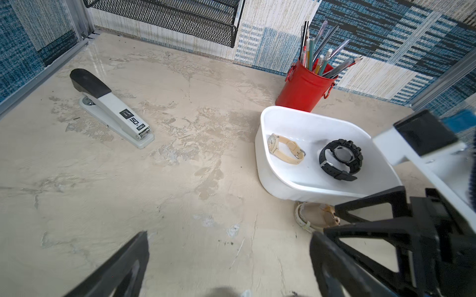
Operator: Trimming the picture from its left side, which would disappear sooner: the black watch near (352, 162) or the beige watch near (275, 138)?
a: the beige watch b: the black watch
Robot: a
Operator: Moving leftward in the image from the black watch near (352, 162), is the gripper heading toward or away from the beige watch near (275, 138)?
a: away from b: toward
Robot: b
